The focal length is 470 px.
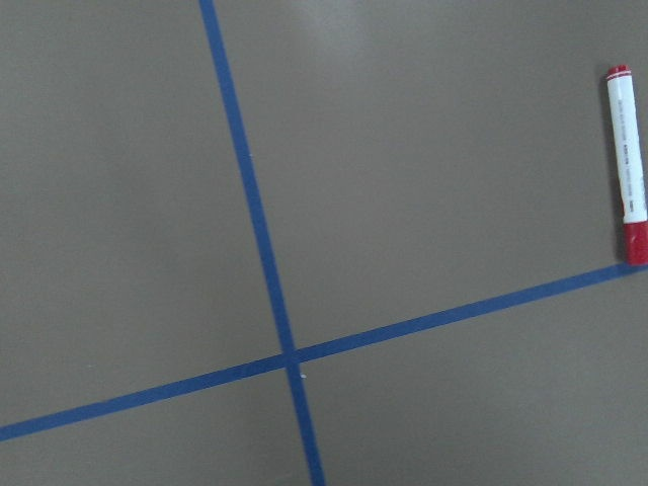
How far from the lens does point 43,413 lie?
0.331 meters

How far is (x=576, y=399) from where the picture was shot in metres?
0.354

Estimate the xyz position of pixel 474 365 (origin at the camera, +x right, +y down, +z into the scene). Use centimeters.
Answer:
(11.2, 8.9, 35.0)

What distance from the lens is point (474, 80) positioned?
349 mm

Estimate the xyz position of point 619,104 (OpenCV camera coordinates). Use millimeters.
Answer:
(216, -103, 342)

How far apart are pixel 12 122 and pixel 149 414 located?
228mm

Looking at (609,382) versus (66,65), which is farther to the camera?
(609,382)

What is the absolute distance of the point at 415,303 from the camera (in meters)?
0.347

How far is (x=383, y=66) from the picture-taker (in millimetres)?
344

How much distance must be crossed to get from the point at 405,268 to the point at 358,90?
0.442 ft

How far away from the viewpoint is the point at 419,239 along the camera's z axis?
34.7 centimetres

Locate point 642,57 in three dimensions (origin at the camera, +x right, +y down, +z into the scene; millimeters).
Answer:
(243, -143, 356)

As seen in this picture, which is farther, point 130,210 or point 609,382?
point 609,382

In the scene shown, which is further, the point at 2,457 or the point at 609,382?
the point at 609,382

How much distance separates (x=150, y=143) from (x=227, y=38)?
0.093 meters

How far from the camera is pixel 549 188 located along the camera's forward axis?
35.2 centimetres

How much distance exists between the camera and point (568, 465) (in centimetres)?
35.4

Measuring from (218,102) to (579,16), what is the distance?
27.8 centimetres

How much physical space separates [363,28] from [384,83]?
0.042 meters

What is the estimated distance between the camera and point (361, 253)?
1.129 ft

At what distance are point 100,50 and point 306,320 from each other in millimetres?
242
